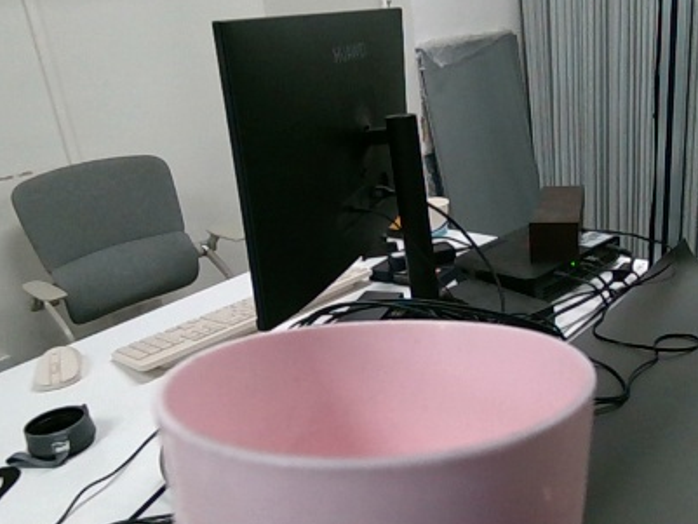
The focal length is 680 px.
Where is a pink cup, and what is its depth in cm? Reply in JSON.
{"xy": [378, 477], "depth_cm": 8.2}
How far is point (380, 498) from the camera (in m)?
0.082
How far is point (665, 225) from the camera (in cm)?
114.3
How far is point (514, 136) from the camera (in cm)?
253.3
